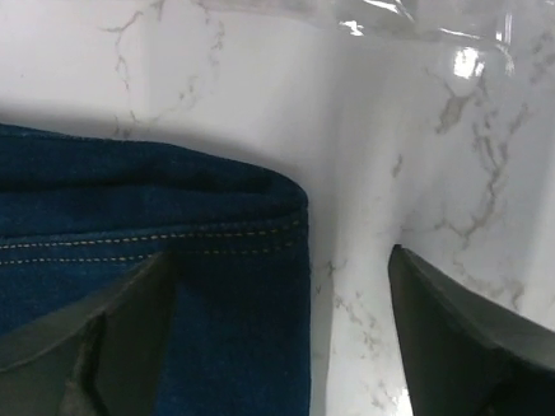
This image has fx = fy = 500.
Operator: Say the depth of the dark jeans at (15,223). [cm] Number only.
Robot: 17.0
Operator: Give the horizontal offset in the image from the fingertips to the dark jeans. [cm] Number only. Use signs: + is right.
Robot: -9.1
